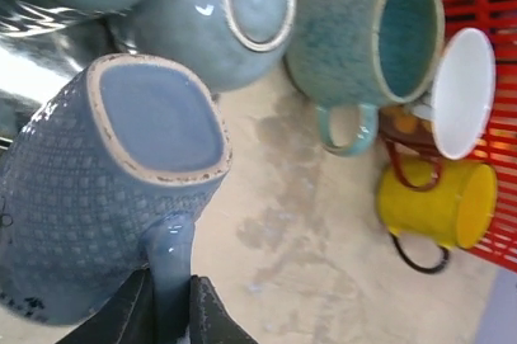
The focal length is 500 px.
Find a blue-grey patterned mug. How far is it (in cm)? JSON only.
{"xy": [95, 196], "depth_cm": 12.7}
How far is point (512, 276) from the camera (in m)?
0.804
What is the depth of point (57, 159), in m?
0.130
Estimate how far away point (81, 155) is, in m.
0.126
